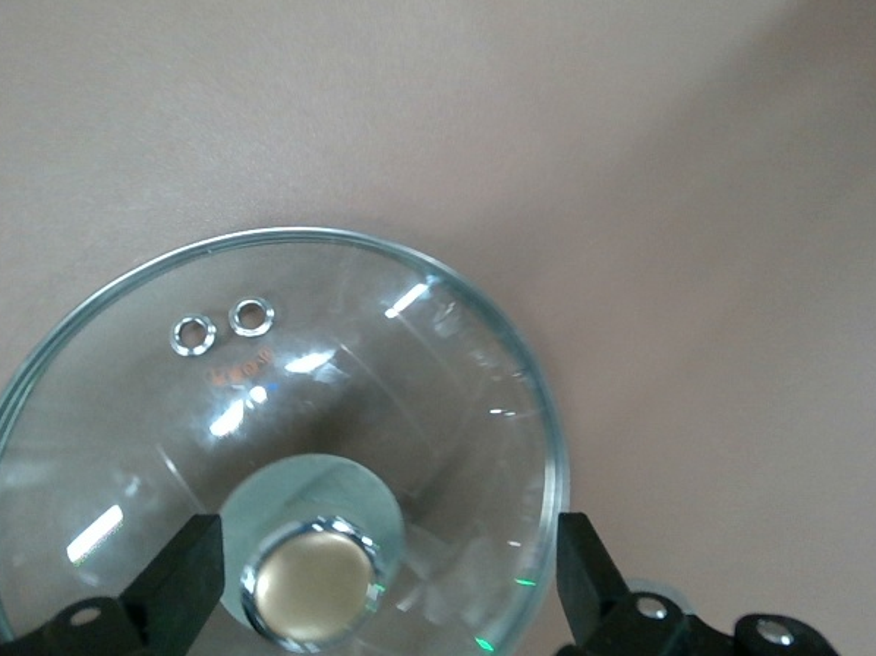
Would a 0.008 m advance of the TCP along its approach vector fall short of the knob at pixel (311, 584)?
Yep.

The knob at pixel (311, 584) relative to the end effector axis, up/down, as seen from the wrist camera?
Down 0.030 m.

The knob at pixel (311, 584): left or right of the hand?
Left.

